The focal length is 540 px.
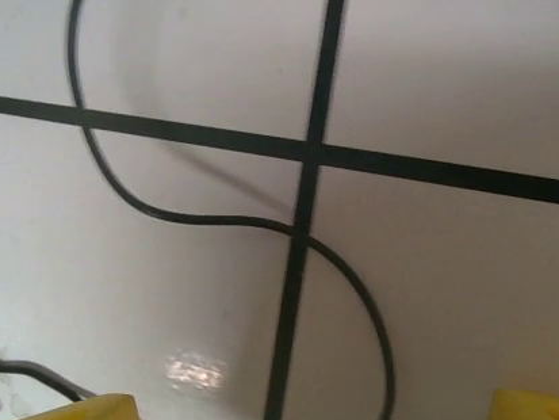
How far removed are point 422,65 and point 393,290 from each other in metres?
0.040

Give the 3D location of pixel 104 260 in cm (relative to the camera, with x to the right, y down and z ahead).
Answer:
(-3.9, 1.1, 12.0)

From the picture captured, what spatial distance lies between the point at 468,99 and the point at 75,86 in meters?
0.083

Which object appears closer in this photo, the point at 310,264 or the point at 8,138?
the point at 310,264

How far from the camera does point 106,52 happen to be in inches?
4.56

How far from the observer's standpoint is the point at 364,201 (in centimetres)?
9.8

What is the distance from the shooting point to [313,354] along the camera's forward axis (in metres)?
0.103

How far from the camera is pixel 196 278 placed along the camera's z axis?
0.365 ft

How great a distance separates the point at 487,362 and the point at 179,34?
0.086 metres

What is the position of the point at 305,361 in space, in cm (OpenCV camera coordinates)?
(0.5, 3.0, 10.4)

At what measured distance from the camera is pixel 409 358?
3.79 inches

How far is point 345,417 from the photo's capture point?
102 millimetres

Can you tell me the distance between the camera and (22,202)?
0.127 metres

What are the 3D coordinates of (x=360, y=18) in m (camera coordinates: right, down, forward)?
(0.015, -0.034, 0.096)

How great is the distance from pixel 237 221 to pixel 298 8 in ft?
0.138

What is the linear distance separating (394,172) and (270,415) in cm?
5.5

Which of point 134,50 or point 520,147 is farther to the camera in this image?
point 134,50

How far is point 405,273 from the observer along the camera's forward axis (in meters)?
0.096

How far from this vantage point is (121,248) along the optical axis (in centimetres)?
11.8

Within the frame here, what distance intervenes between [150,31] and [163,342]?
65mm
